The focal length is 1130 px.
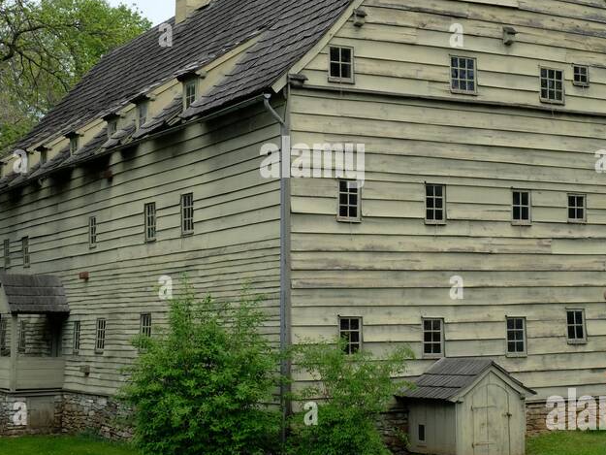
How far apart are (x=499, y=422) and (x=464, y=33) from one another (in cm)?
855

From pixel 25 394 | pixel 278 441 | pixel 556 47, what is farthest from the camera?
pixel 25 394

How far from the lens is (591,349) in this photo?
83.0ft

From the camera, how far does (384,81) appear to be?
23.5 m

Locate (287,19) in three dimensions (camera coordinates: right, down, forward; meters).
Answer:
(-0.36, -4.77, 25.89)

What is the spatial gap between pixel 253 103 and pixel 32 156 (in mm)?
14369

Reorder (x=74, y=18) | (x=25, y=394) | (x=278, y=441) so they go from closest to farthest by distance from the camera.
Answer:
(x=278, y=441) < (x=25, y=394) < (x=74, y=18)

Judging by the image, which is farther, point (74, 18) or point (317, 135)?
point (74, 18)

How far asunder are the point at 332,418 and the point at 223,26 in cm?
1372

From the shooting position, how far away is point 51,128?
127 feet

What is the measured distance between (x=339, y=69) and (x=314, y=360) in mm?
6158

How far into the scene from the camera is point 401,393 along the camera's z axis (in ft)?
73.7

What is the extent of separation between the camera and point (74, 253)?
31.8 meters

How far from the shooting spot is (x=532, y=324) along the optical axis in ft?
80.6

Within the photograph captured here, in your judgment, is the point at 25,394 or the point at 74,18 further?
the point at 74,18

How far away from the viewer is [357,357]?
69.5ft

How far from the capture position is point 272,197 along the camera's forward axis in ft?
73.5

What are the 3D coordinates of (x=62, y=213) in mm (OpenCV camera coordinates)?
(-6974, -397, 32806)

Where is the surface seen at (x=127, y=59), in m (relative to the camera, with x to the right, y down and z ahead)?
(-5.95, -5.69, 38.27)

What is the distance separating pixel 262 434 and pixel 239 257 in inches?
157

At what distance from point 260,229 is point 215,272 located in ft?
7.10

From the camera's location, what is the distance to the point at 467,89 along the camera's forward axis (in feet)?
80.5

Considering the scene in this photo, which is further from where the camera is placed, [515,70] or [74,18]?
[74,18]
